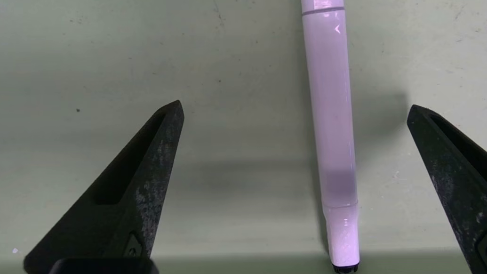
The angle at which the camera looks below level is 72°.
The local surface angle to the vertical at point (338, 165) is 86°.
